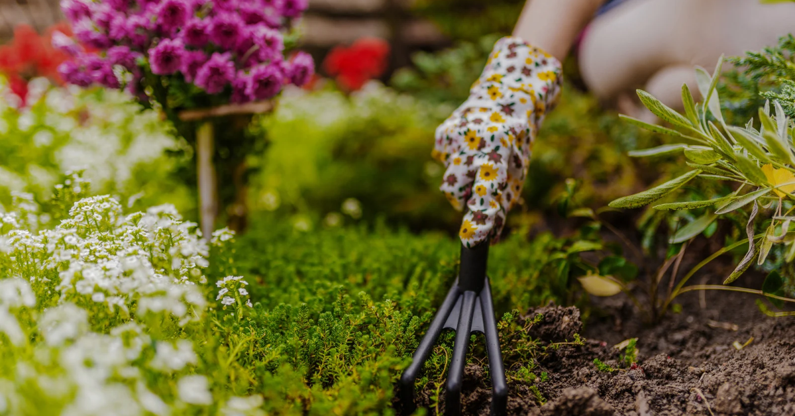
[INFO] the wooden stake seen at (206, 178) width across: 2.2 centimeters
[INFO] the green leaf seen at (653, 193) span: 8.0 centimeters
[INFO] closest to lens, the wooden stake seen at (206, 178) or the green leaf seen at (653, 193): the green leaf
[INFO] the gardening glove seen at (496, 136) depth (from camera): 56.0 centimeters
